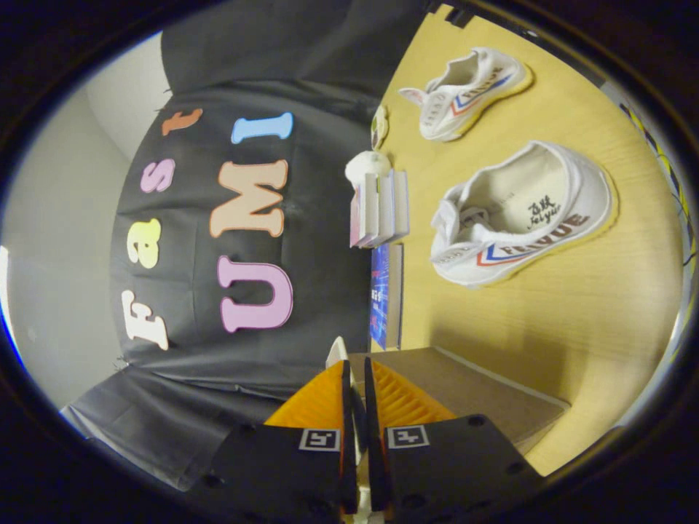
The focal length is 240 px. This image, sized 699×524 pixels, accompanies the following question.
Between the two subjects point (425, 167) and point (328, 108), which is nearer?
point (425, 167)

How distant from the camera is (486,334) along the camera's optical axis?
9.53 inches

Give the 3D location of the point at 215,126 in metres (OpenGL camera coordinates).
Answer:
(-0.675, 0.792, -0.869)

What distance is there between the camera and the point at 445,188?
356 mm

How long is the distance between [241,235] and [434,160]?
76.4cm

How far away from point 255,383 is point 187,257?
68.3 cm

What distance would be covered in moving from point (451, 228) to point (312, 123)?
102.7 cm

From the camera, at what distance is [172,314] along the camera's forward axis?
82.1cm

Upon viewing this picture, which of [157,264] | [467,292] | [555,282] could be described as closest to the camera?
[555,282]

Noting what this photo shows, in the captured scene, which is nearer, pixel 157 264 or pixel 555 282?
pixel 555 282

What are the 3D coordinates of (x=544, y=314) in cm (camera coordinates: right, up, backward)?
(17.4, -5.1, -15.6)

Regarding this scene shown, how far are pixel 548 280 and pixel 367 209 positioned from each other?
41.2 cm

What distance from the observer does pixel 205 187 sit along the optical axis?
860 mm

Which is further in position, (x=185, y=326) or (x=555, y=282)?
(x=185, y=326)

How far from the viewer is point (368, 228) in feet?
1.666

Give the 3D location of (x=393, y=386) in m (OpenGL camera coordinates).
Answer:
(0.022, -0.072, -0.103)

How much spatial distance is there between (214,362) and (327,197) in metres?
0.935

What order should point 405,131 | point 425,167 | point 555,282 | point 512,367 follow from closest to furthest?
point 555,282 < point 512,367 < point 425,167 < point 405,131

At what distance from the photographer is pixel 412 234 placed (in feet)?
1.612

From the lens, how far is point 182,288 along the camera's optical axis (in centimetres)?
83.5

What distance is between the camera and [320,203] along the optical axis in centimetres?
90.7

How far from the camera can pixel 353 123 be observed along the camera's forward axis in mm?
893

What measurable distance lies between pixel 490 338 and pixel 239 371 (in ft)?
3.243
